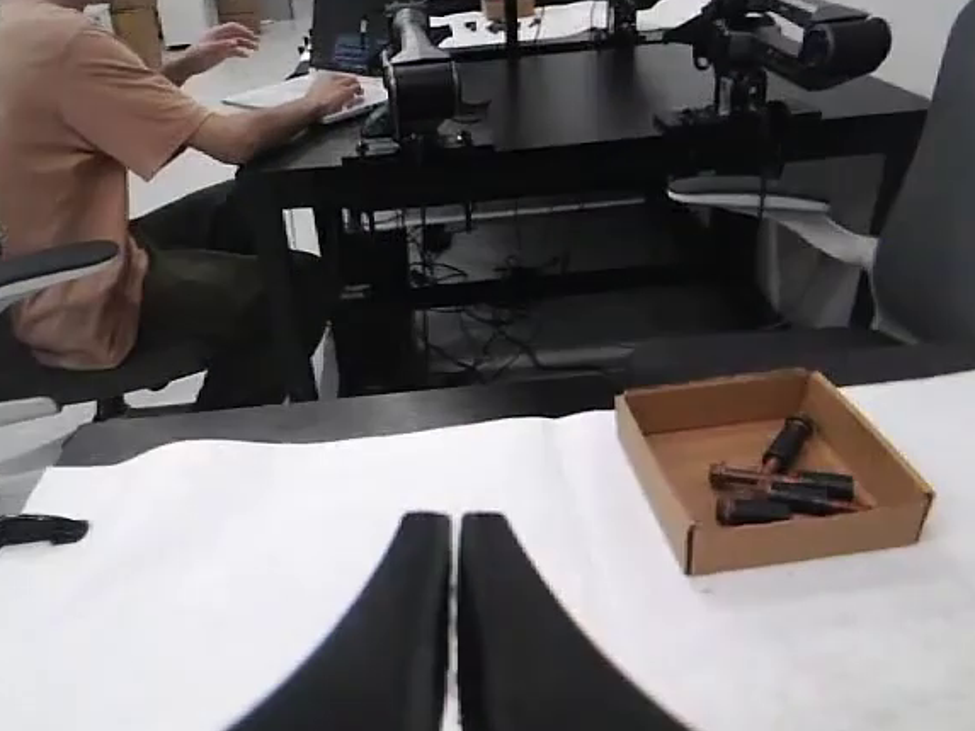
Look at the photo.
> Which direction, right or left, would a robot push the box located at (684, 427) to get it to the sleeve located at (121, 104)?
left
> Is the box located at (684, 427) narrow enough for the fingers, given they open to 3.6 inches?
nope
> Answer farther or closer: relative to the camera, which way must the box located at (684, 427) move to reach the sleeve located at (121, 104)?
farther
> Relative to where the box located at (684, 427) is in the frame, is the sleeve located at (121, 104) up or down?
up
